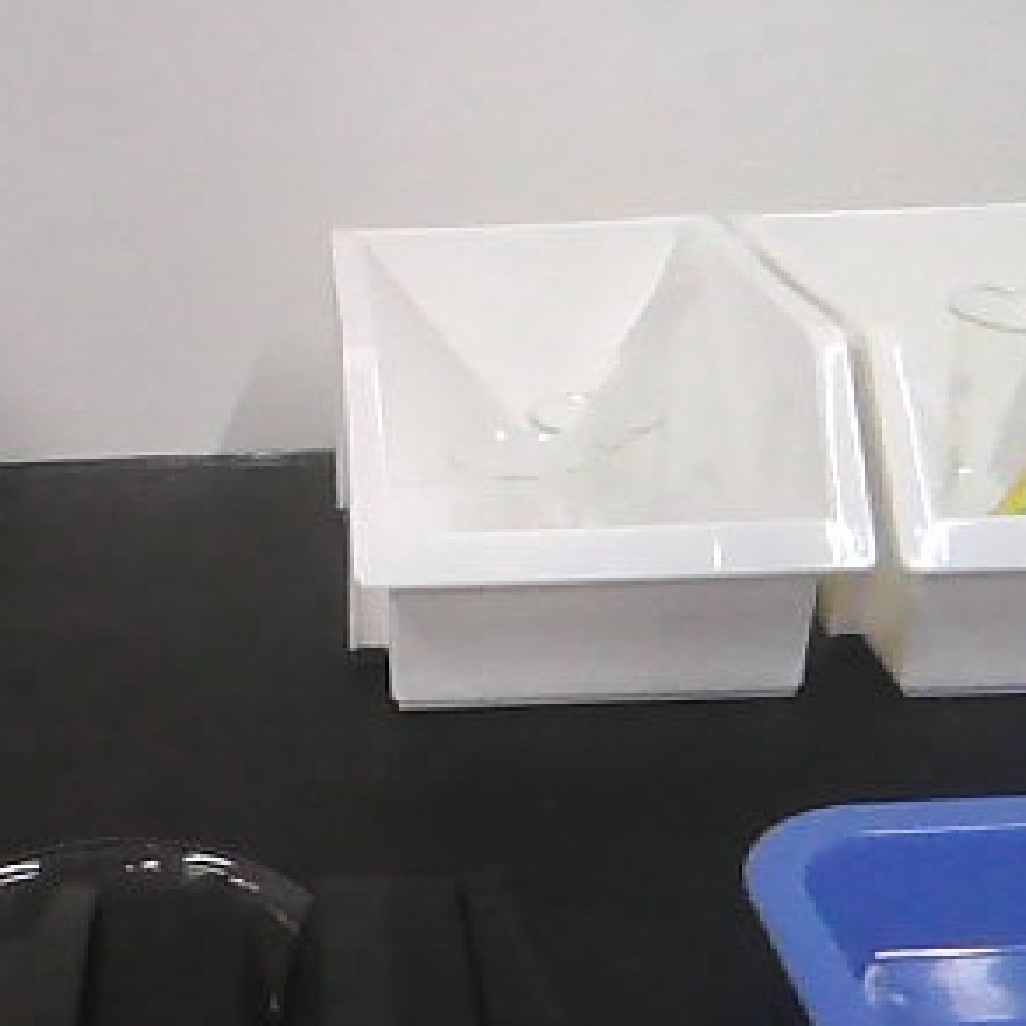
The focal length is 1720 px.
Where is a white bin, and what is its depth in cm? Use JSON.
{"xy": [600, 449], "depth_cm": 68.6}
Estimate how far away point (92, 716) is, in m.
0.555
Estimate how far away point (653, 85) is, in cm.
72.8
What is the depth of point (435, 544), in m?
0.509
